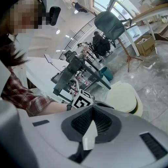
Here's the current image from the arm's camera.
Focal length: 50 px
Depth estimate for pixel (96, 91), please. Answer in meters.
~1.311 m

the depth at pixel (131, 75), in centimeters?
~63.1 cm

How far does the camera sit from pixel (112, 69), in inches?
~42.1 in

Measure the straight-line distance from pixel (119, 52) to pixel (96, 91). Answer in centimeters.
~112.7 cm

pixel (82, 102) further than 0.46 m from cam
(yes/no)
no

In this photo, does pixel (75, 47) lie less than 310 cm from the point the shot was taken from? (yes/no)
no

